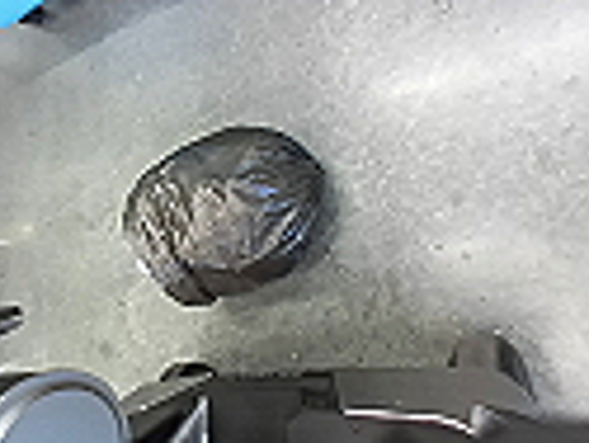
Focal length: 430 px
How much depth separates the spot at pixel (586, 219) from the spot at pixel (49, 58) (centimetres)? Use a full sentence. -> The additional distance from the camera to the spot at pixel (49, 58), beyond the spot at pixel (586, 219), is 70.2cm.
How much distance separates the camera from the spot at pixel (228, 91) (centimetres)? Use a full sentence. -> The camera is separated from the spot at pixel (228, 91) by 89.3cm.
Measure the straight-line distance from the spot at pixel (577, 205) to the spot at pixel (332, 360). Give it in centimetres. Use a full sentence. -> Going straight from the spot at pixel (577, 205) to the spot at pixel (332, 360) covers 45.4cm.
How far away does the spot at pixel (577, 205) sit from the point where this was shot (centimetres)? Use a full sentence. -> The distance between the lens and the spot at pixel (577, 205) is 58.0cm.
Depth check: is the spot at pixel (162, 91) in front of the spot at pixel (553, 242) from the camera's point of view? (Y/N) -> N
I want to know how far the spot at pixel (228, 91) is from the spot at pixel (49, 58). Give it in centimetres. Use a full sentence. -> The spot at pixel (49, 58) lies at a distance from the spot at pixel (228, 91) of about 75.4cm.
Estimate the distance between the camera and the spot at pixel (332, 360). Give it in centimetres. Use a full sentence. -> From the viewpoint of this photo, the spot at pixel (332, 360) is 76.7cm away.
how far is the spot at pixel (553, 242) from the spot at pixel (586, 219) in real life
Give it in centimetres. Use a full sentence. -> The estimated distance from the spot at pixel (553, 242) to the spot at pixel (586, 219) is 4.9cm.
